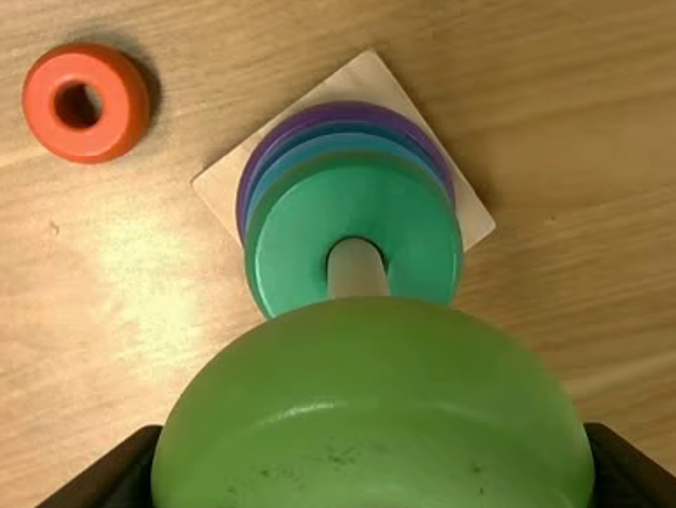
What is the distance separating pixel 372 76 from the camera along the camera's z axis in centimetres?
24.5

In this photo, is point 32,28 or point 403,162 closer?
point 403,162

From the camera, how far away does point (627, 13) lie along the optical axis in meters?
0.258

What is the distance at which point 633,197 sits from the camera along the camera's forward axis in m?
0.279

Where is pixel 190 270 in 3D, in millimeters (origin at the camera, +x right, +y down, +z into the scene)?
(-60, 7, 283)

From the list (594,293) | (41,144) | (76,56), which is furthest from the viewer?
(594,293)

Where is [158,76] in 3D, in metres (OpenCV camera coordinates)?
(-0.068, -0.068, 0.261)

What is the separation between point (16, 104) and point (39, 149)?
1.9 centimetres

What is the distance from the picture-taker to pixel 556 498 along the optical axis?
0.077 meters

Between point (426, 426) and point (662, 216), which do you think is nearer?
point (426, 426)

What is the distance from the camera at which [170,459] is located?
0.081 meters

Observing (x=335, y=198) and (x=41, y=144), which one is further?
(x=41, y=144)

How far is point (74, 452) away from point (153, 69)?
0.554 feet

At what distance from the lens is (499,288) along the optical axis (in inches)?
11.36

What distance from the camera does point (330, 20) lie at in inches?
10.10

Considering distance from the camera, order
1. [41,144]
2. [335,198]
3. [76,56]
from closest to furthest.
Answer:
[335,198], [76,56], [41,144]

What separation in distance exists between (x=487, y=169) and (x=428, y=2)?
2.71 inches

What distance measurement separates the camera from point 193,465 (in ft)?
0.257

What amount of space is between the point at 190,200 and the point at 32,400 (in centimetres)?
11.2

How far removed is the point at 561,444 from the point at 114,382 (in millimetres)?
251

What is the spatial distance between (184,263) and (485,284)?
0.125 m

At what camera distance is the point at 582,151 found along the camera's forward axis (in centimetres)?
27.3

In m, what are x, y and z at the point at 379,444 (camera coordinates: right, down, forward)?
(0.004, 0.020, 0.074)
